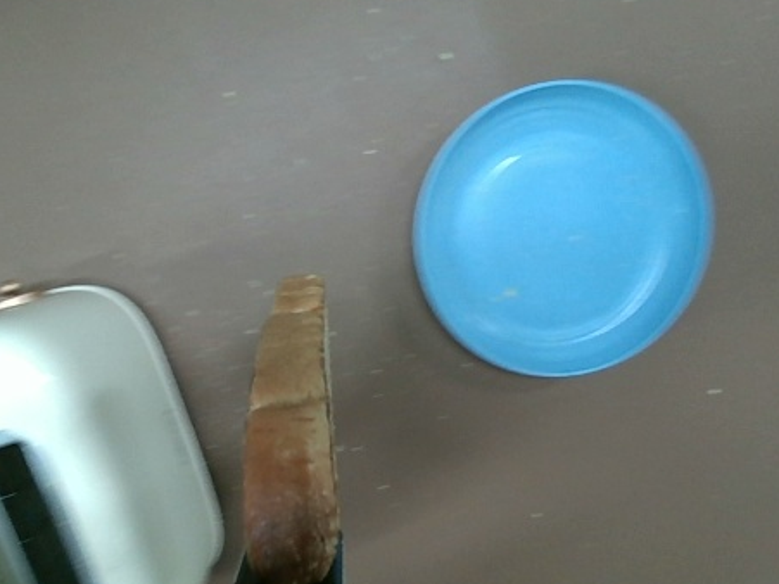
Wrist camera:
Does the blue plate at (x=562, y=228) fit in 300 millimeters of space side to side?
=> Yes.
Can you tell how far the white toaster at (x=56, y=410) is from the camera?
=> 319 millimeters.
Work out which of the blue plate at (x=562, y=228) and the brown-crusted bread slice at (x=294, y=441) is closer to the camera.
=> The brown-crusted bread slice.
